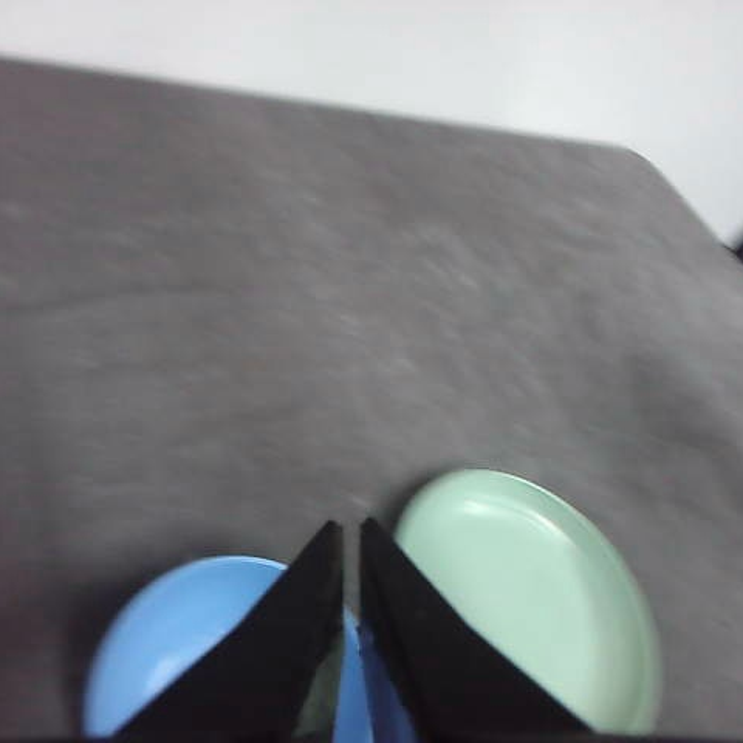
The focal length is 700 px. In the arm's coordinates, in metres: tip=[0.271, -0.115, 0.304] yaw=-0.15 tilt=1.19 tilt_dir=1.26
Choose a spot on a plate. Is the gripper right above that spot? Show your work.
Plate: pixel (528, 571)
Spot straight below the gripper: below the image
Gap right in the image ≈ 0.246 m
Gap up in the image ≈ 0.194 m
Image right, in the arm's axes = (cos(yaw), sin(yaw)) = (cos(-0.15), sin(-0.15)) = (0.989, -0.149)
Image up, in the arm's axes = (-sin(yaw), cos(yaw)) = (0.149, 0.989)
Move = gap right × image right + gap up × image up = 0.246 × (0.989, -0.149) + 0.194 × (0.149, 0.989) = (0.272, 0.155) m
Goal = tip + move = (0.271, -0.115) + (0.272, 0.155) = (0.543, 0.040) m
Distance to move = √(0.272² + 0.155²) = 0.313 m
Lined up (within 0.02 m)? 0.313 ≥ 0.02, so no
